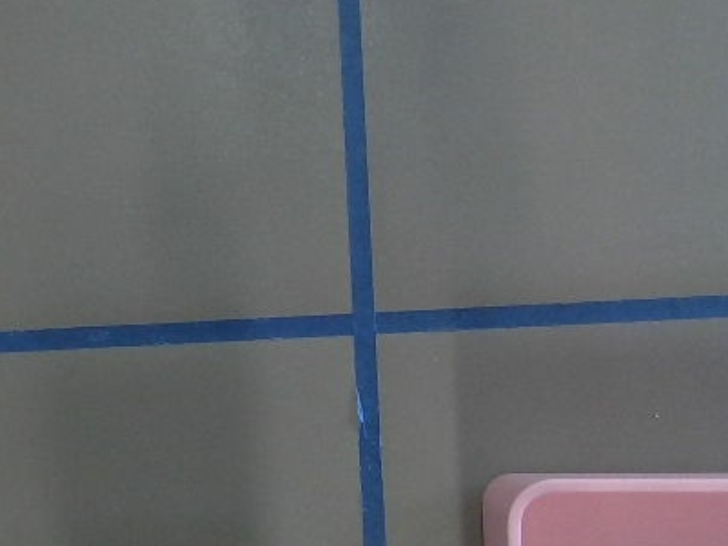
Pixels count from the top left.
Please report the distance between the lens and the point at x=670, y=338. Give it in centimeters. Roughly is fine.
The point at x=670, y=338 sits about 38 centimeters away.

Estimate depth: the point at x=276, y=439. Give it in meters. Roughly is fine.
0.37 meters.

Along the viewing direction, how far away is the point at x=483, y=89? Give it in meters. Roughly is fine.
0.39 meters or so.

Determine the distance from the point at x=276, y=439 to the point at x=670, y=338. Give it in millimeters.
I get 181 millimeters.

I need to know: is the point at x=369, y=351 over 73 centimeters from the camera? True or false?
False.

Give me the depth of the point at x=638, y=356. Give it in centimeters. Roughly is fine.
It's about 38 centimeters away.

